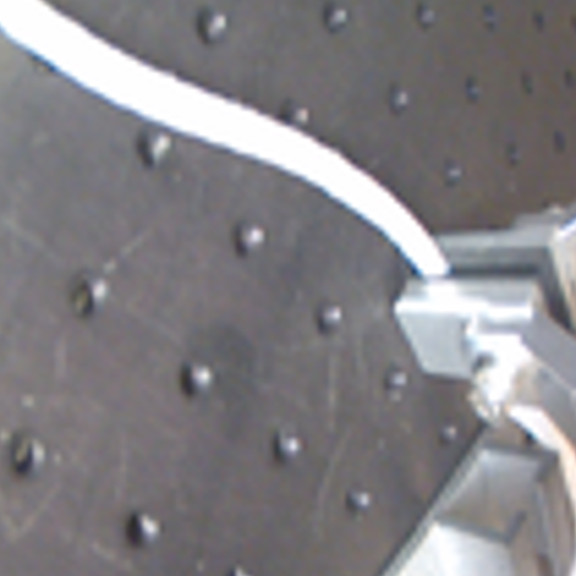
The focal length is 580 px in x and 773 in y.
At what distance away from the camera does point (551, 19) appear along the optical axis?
208 mm

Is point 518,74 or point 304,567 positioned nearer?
point 304,567

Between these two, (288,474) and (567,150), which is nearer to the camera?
(288,474)

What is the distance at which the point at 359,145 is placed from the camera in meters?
0.145

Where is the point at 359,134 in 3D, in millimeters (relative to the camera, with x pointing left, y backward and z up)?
(-18, -145, 29)

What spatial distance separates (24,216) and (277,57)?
64 millimetres

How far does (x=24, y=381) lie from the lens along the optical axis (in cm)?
9.7

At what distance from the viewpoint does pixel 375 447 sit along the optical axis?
14.3cm

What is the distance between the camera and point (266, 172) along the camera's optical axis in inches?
5.05

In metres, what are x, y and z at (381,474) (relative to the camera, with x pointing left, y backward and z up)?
(-0.024, -0.144, -0.035)

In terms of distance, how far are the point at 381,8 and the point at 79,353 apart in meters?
0.105

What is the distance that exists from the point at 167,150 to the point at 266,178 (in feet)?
0.078

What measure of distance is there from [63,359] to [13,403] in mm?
11

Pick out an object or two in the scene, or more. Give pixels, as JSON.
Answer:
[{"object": "cable", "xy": [260, 123]}]

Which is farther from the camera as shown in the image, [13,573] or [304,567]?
[304,567]

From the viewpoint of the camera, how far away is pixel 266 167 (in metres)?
0.128

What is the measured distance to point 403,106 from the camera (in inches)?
6.13

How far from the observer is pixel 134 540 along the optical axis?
0.350 feet
